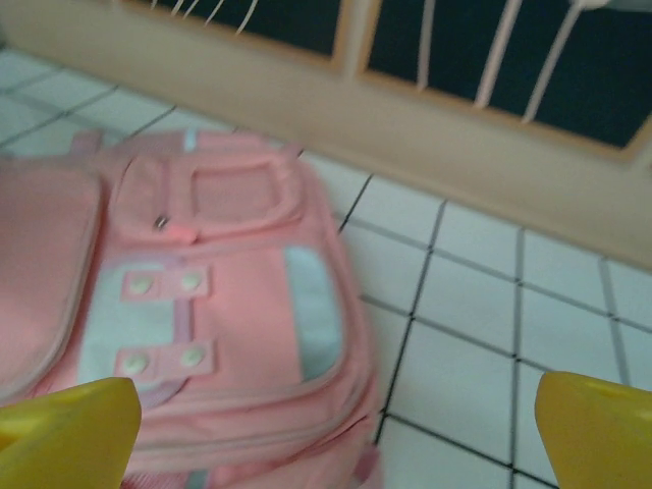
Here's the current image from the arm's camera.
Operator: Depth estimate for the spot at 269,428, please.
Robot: 23.5 centimetres.
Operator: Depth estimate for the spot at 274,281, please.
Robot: 29.6 centimetres.
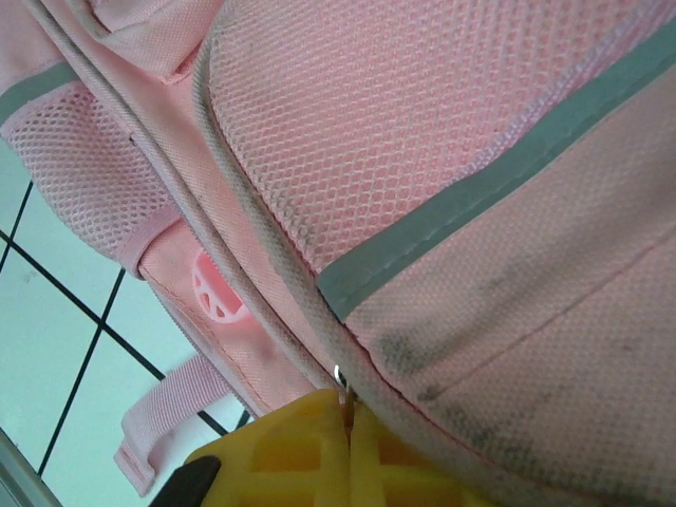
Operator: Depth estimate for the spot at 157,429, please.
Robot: 19.6 centimetres.
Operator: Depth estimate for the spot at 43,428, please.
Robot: 23.4 centimetres.
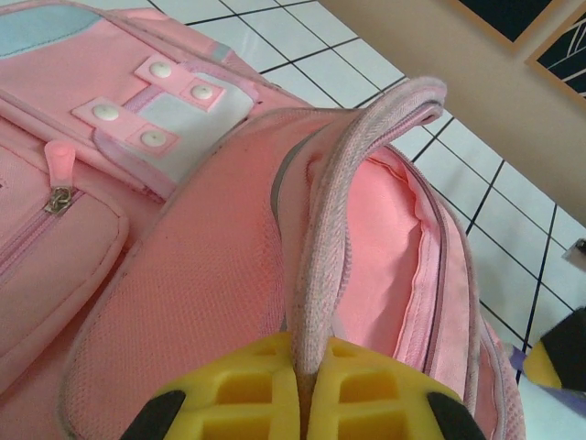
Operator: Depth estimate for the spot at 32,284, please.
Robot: 17.1 centimetres.
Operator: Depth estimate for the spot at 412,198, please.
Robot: 25.0 centimetres.
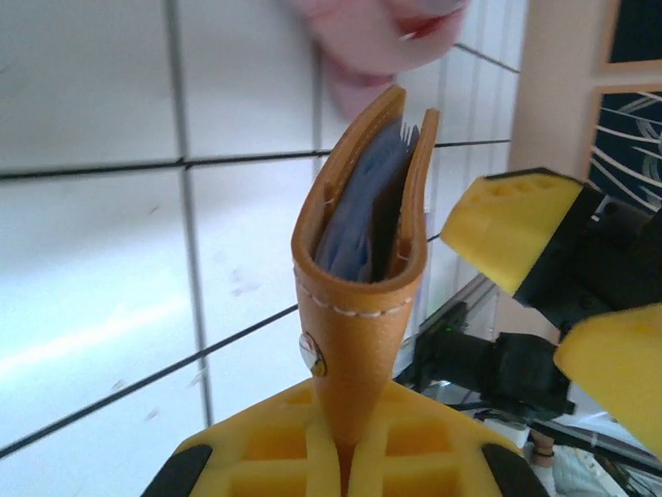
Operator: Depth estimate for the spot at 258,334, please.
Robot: 25.2 centimetres.
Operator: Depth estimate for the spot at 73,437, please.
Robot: 17.1 centimetres.
